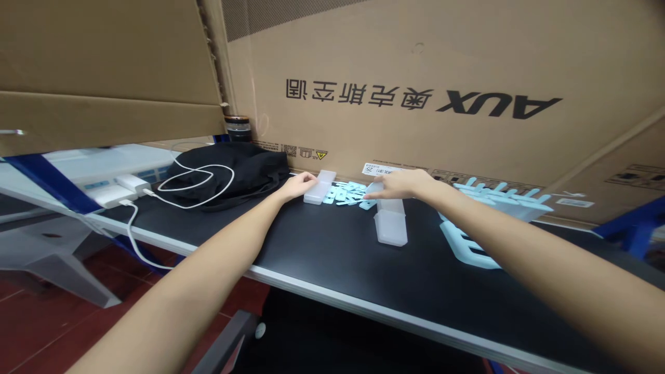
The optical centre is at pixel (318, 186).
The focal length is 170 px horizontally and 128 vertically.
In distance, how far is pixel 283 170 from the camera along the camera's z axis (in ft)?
1.689

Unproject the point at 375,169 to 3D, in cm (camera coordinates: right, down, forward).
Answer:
(17.2, -6.8, 49.5)

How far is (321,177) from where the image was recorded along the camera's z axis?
19.82 inches

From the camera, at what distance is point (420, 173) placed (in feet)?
1.036

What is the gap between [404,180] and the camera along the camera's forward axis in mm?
309

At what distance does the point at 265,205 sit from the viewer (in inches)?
12.64

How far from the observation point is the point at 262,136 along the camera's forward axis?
21.11 inches

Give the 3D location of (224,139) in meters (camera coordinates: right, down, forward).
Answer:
(-0.318, -0.211, 0.564)

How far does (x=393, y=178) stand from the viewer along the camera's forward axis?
1.096 ft

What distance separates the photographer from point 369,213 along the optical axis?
42.2 cm

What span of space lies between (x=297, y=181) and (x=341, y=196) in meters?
0.134

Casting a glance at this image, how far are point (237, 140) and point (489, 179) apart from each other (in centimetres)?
72.3

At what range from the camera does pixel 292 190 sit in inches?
15.06

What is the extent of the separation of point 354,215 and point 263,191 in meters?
0.256

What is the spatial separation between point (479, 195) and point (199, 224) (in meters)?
0.661

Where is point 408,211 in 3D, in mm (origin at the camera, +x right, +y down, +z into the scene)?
(212, 76, 384)
